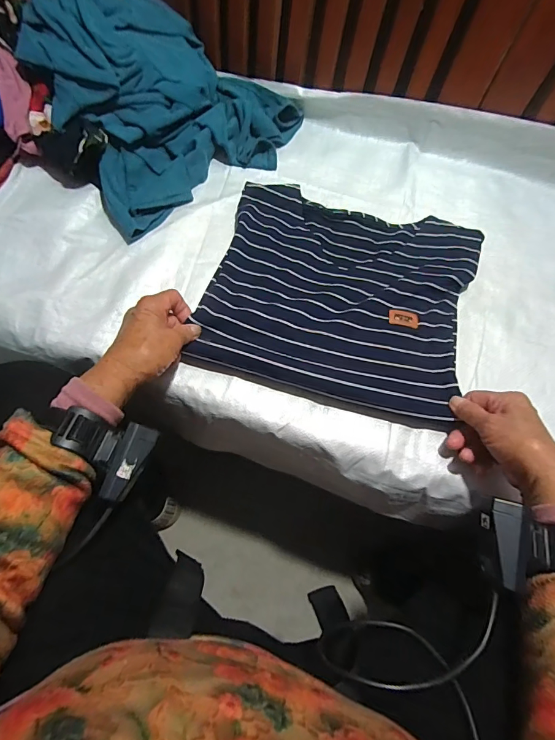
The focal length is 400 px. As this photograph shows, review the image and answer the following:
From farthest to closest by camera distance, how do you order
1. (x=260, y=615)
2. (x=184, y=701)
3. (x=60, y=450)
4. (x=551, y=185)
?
(x=260, y=615)
(x=551, y=185)
(x=60, y=450)
(x=184, y=701)

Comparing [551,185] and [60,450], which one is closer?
[60,450]

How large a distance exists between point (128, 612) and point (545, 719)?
0.35 m

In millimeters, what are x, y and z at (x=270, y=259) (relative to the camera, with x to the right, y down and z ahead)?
(-10, -142, 494)

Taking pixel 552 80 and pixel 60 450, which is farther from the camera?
pixel 552 80

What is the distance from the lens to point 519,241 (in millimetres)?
545

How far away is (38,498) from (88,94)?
1.578ft

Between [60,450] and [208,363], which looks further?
[208,363]

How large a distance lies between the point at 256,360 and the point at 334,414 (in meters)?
0.11

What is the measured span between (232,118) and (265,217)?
16.4cm

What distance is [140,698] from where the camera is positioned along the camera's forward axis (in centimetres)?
20.2

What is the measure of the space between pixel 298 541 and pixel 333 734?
1.891 ft

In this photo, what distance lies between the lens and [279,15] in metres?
0.51

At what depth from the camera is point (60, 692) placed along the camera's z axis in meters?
0.21

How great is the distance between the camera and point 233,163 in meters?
0.57

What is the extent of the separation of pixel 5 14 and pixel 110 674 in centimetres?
71.1

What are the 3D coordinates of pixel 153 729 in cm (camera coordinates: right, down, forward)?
(-5.8, 16.4, 18.9)

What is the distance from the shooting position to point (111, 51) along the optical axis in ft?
1.53

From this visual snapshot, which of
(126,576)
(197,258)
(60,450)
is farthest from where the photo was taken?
(197,258)

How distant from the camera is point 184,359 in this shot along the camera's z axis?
1.477ft

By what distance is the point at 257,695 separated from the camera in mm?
221

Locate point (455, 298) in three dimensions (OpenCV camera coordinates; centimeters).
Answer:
(22.3, -9.2, 50.2)

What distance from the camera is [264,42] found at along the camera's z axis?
1.758 ft
